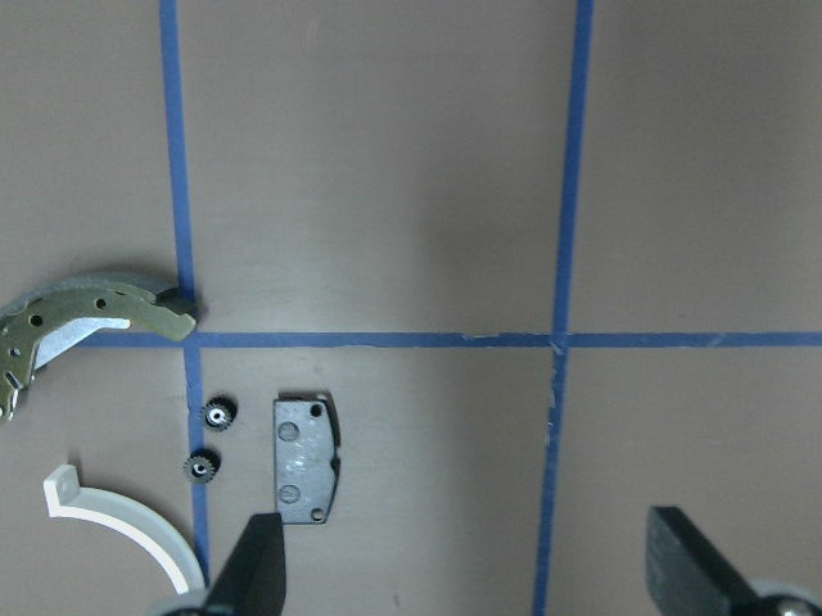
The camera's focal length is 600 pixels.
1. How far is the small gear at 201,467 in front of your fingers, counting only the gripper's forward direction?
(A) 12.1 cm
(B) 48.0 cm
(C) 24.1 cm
C
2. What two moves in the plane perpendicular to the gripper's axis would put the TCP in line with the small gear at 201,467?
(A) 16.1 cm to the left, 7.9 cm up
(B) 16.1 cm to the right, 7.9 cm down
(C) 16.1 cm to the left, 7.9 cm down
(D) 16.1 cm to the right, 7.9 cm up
C
